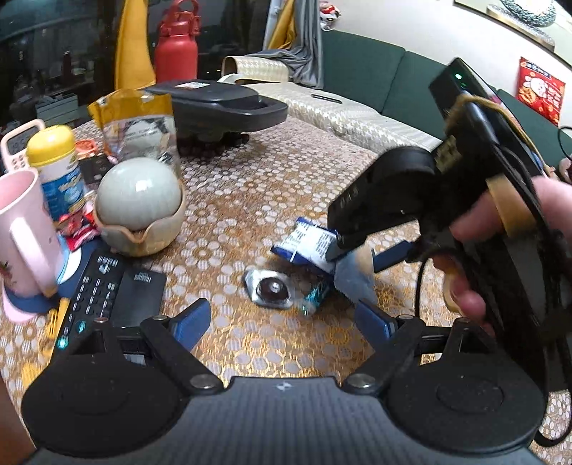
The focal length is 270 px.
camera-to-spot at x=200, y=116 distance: 33 centimetres
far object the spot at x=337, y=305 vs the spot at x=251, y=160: the spot at x=251, y=160
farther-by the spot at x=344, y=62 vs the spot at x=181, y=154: 100 centimetres
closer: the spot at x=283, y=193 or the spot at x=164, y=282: the spot at x=164, y=282
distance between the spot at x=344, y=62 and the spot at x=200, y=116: 152 centimetres
